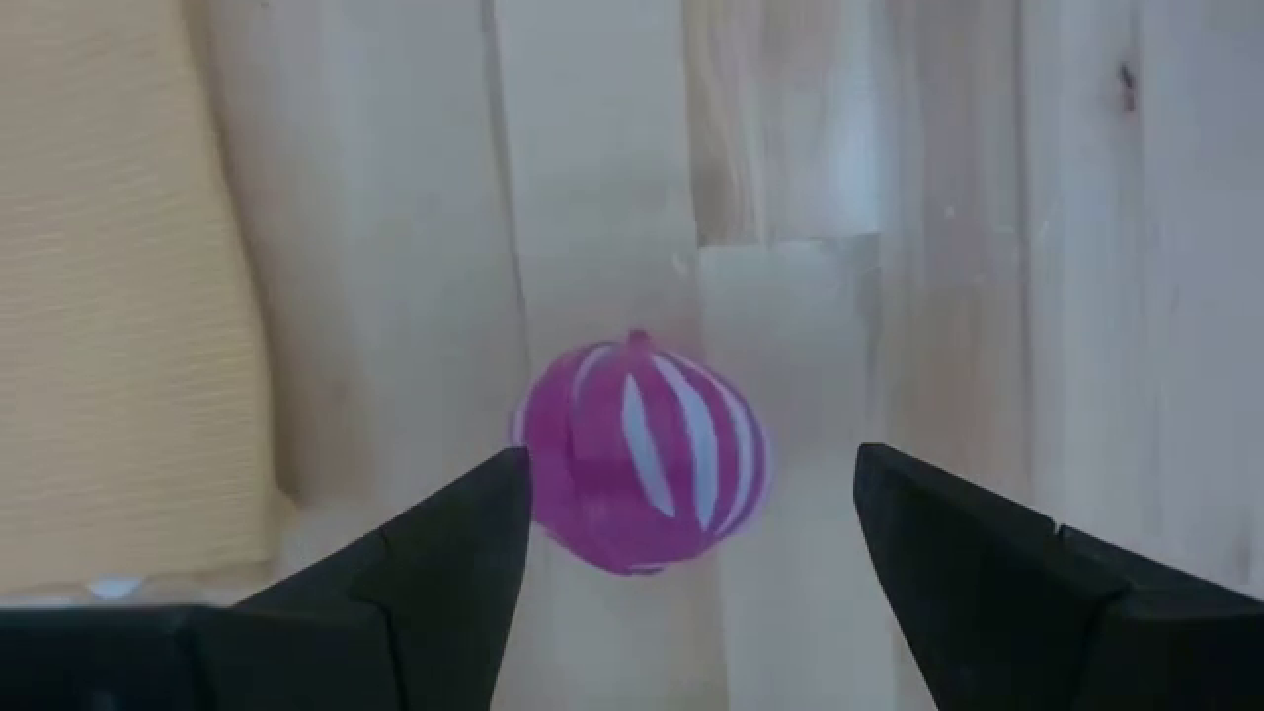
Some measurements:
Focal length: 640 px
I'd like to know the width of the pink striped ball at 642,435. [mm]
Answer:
About 46 millimeters
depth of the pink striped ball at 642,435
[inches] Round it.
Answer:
About 4 inches
